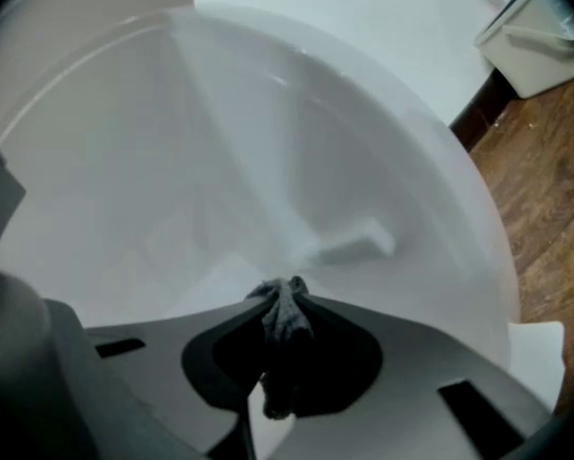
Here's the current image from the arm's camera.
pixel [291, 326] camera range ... 9 cm.
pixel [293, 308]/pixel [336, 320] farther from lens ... Pixel [293, 308].
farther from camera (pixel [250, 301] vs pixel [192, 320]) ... Pixel [250, 301].
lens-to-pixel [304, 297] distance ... 10 cm.
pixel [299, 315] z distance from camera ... 9 cm.
